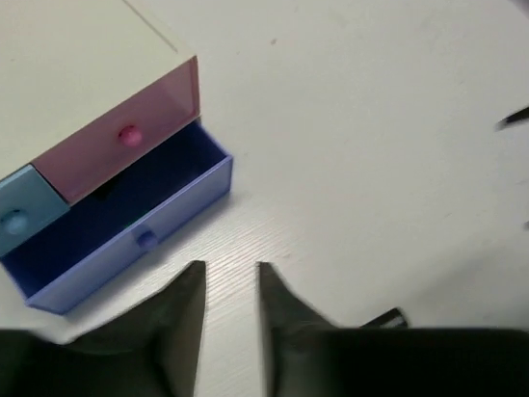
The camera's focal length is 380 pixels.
### Compute the distance along the gripper's forward axis from the finger tips to the pink drawer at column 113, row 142. Answer in centimeters. Round it. Number only.
17

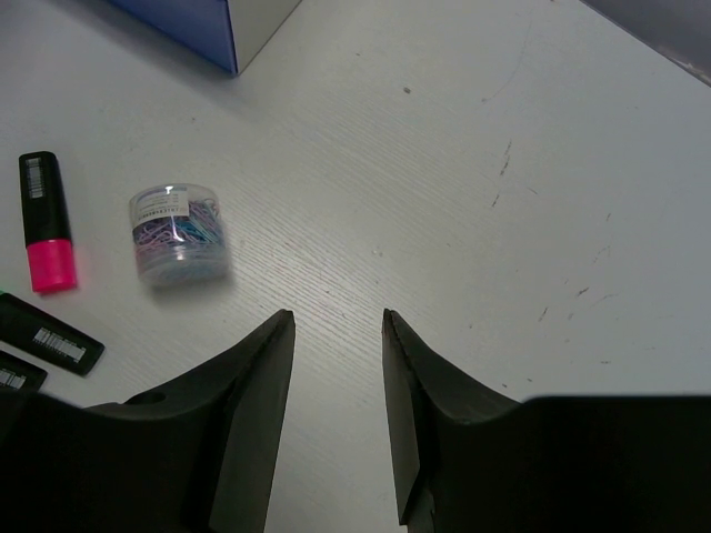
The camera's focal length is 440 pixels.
### Compute the distance along the gripper's forward axis from the finger tips to the pink marker. Answer in centimeters. Round it. Number only.
12

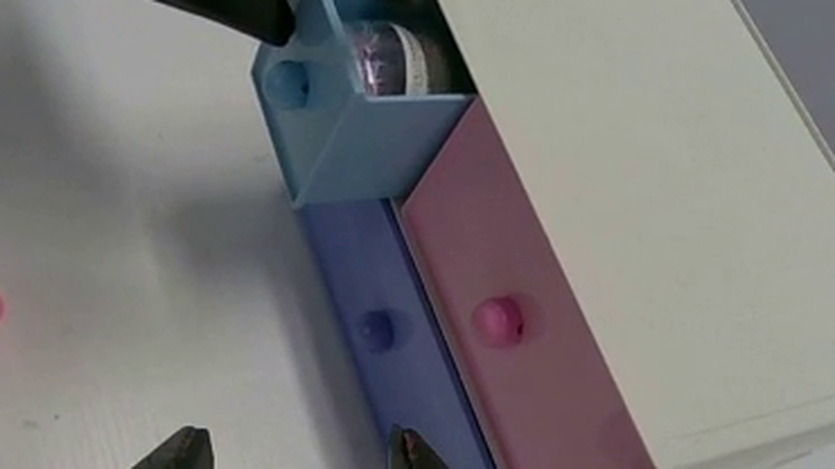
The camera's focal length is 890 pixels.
### Compute the distance along the gripper's forward axis from the finger tips to the pink drawer at column 567, row 447. Answer in centimeters. Round it. Number only.
9

